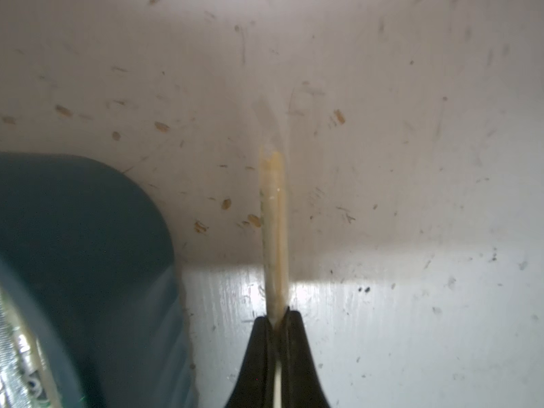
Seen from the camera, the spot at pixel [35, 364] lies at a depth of 106 mm.
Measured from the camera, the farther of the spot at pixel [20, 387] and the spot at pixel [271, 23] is the spot at pixel [20, 387].
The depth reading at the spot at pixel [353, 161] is 97 mm.
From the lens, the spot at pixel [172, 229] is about 105 mm away.
